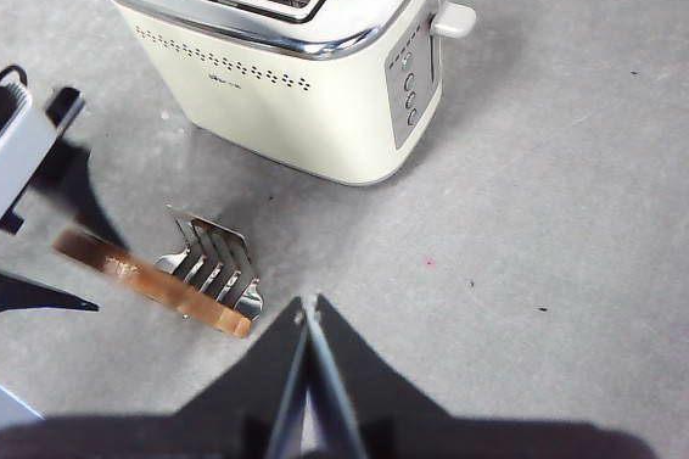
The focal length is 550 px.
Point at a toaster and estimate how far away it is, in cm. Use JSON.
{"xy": [290, 29], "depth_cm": 35.2}
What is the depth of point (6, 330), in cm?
49.5
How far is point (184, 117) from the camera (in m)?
0.580
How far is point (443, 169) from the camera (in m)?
0.485
